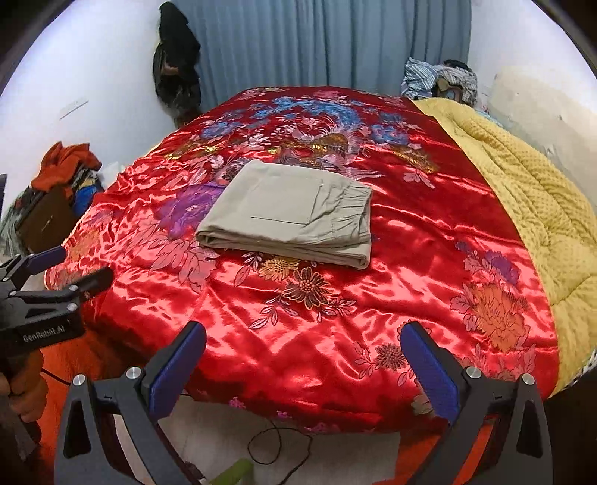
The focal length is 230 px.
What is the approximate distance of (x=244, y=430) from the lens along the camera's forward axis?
50.3cm

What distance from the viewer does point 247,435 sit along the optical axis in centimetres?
49.2

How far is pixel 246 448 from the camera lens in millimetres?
464

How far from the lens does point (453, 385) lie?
0.192 ft

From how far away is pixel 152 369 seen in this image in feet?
0.209
